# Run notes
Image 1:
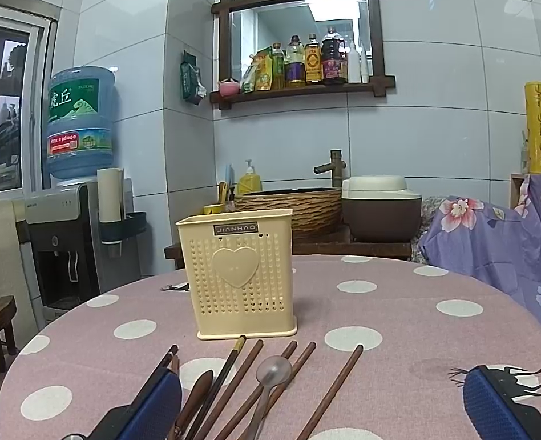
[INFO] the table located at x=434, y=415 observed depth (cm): 23.9
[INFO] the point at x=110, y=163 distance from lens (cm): 120.1
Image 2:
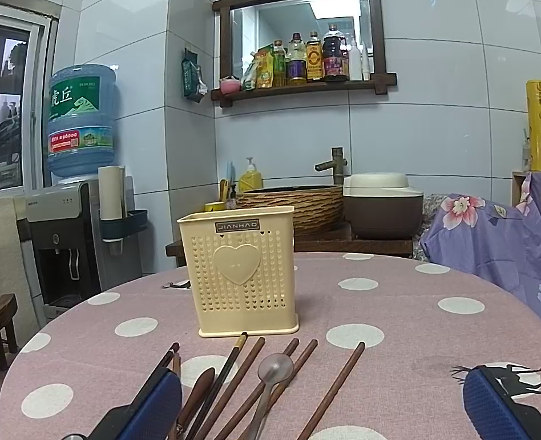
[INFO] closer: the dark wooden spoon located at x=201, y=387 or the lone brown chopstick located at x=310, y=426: lone brown chopstick
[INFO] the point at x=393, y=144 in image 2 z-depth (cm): 135.8
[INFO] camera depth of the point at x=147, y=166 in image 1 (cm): 121.9
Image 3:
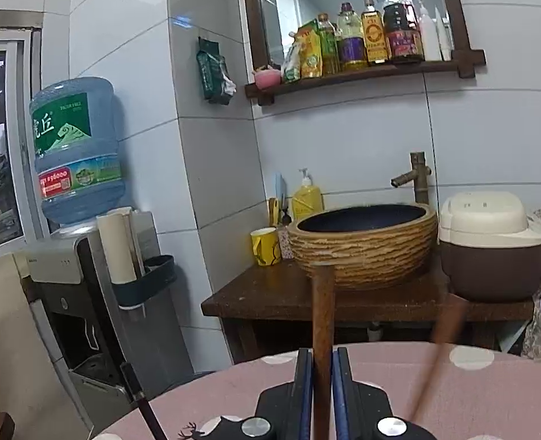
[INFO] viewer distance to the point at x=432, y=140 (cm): 99.1
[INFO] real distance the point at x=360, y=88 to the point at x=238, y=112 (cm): 40.6
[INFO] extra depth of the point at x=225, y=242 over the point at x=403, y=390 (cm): 63.4
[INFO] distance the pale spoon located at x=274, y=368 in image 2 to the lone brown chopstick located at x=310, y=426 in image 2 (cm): 8.1
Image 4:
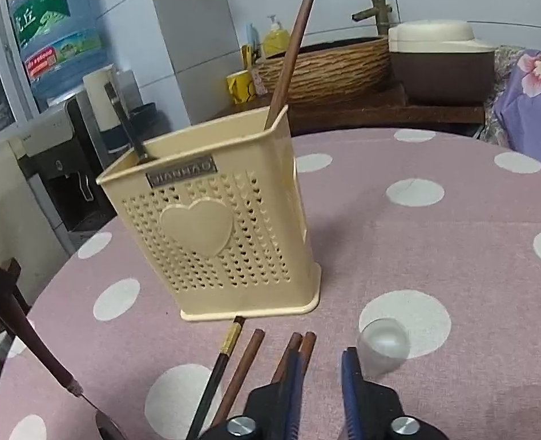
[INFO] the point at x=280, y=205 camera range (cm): 23.5
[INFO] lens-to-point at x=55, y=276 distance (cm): 49.7
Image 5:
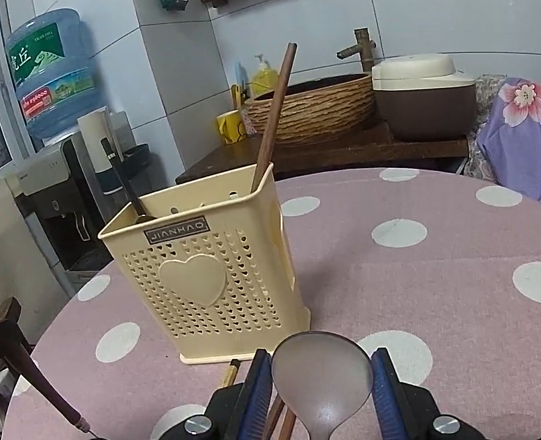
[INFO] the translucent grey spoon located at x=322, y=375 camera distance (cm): 10.9
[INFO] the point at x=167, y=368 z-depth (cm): 32.8
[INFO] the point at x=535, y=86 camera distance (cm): 56.5
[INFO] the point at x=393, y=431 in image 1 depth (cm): 22.9
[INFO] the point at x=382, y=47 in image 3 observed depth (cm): 91.4
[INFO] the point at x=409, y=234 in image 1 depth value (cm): 95.0
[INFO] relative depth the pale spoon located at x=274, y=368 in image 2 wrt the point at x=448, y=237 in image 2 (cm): -56.0
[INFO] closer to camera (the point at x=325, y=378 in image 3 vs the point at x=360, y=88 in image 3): point at x=325, y=378 in image 3
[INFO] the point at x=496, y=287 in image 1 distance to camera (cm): 77.6
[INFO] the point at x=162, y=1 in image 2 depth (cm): 112.2
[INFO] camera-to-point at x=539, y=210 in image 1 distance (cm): 93.7
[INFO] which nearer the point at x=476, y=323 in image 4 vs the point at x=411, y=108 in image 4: point at x=476, y=323 in image 4
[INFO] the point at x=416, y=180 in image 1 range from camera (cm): 135.3
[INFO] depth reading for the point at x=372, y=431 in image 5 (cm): 20.6
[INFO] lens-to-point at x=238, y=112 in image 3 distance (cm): 114.5
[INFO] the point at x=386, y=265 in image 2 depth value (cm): 70.0
